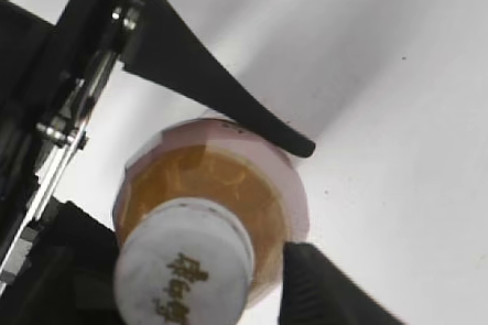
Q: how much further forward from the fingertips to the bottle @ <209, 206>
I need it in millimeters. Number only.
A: 12
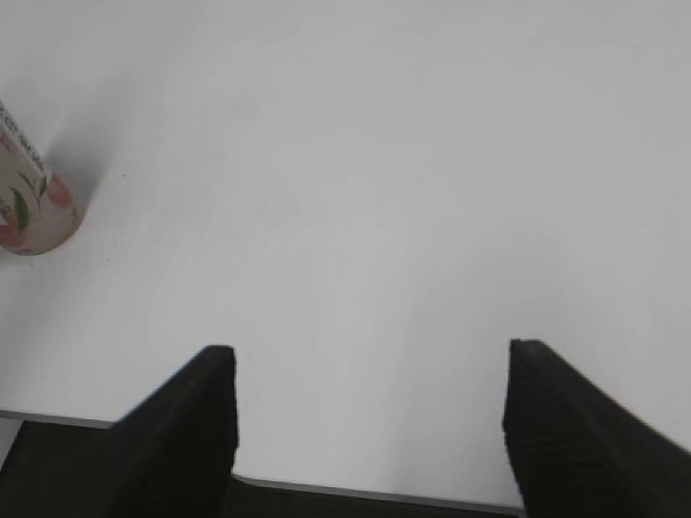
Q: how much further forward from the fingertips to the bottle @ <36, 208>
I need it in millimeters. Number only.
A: 291
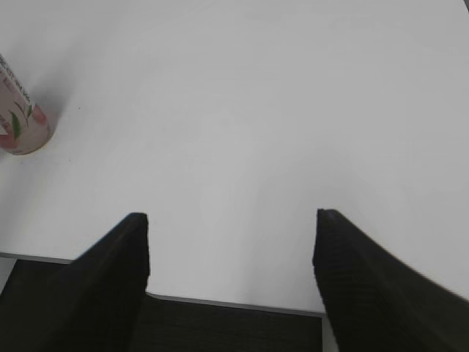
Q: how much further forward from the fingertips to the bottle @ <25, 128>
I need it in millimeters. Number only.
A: 291
